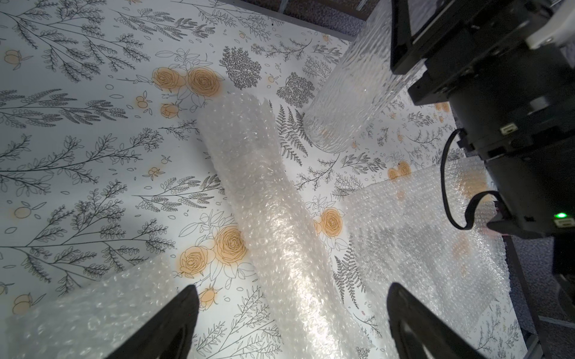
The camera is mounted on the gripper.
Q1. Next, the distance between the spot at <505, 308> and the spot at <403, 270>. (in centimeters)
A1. ~35.8 cm

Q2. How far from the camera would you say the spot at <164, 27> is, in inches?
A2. ~9.9 in

